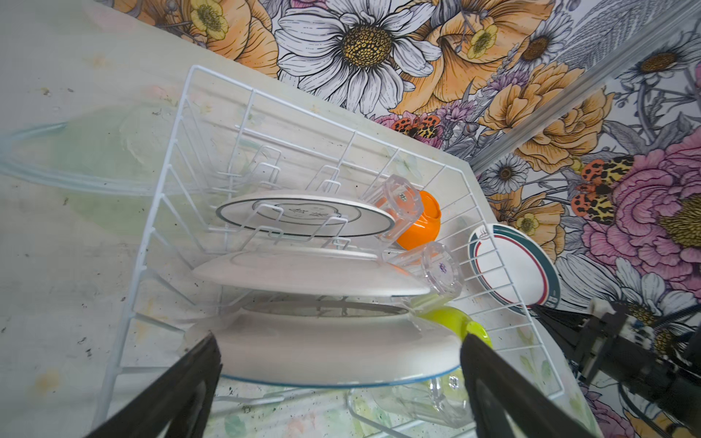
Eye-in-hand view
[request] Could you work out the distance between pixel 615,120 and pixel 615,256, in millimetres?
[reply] about 306 mm
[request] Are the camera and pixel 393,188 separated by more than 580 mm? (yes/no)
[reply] no
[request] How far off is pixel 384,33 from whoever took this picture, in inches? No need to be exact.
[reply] about 19 in
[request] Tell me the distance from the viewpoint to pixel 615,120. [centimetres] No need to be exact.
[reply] about 60 cm
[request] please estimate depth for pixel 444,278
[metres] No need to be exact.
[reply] about 0.30 m
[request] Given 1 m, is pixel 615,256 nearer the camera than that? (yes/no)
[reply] yes
